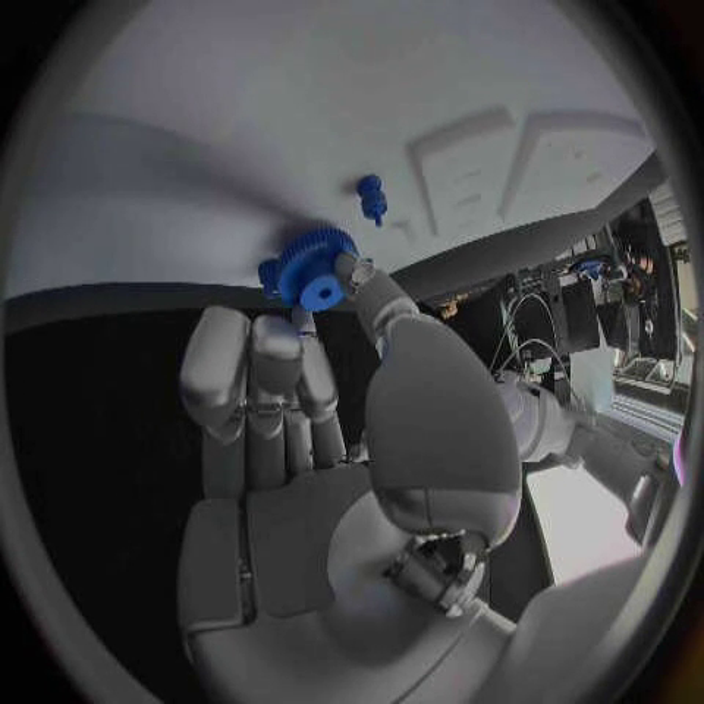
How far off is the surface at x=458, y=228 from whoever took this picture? 15.2 centimetres
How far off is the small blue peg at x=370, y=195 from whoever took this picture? 8.9 centimetres
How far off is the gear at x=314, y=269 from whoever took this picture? 12.1 centimetres
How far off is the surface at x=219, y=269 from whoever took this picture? 12.7 centimetres
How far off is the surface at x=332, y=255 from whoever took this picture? 12.4 centimetres
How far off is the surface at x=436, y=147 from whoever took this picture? 6.7 centimetres
